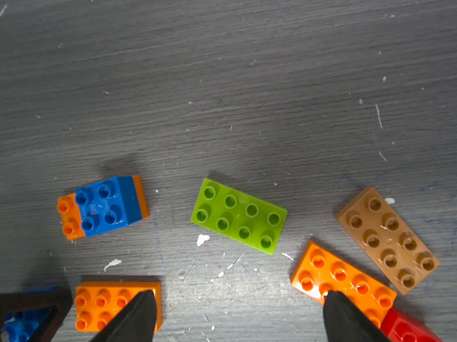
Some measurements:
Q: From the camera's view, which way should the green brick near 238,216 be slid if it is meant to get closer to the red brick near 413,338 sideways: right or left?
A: Right
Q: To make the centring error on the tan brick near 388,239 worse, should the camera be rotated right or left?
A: Left
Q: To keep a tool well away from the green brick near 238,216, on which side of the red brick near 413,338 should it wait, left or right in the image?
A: Right
